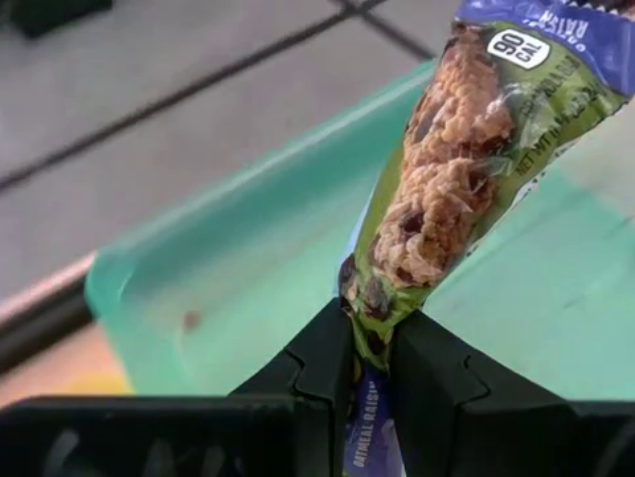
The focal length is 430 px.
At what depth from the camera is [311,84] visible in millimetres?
1632

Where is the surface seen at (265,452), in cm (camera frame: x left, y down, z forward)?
(0.4, 1.8, 3.5)

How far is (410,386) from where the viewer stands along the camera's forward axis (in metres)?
0.077

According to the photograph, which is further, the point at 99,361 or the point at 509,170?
the point at 99,361

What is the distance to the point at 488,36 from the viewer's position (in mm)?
83

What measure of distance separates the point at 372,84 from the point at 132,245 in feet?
5.030

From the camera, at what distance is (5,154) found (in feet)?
5.370

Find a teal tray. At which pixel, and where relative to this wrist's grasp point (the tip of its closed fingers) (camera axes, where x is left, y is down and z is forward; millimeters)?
(603, 252), offset (-137, -13, 110)

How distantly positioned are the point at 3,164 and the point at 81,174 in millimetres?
345

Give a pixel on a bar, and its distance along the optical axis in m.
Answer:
[453,199], 0.079 m

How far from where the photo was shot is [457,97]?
83 mm

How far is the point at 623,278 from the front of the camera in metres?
0.210

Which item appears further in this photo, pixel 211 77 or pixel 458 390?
pixel 211 77

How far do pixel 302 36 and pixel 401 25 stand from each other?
0.421m

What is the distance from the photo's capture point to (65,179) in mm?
1520

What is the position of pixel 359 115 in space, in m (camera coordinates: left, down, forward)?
(-0.023, -0.067, 0.236)

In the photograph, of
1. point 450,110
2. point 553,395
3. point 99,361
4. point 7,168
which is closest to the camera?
point 553,395

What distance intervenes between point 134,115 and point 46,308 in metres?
1.625

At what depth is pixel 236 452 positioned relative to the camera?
35 millimetres
